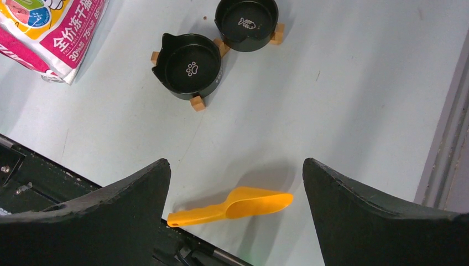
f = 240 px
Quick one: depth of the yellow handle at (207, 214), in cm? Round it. About 42 centimeters
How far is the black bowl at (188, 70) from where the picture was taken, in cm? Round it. About 49 centimeters
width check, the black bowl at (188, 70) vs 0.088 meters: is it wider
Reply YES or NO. YES
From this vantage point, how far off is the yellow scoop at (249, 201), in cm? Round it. About 41 centimeters
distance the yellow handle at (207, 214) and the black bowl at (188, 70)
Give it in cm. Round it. About 28 centimeters
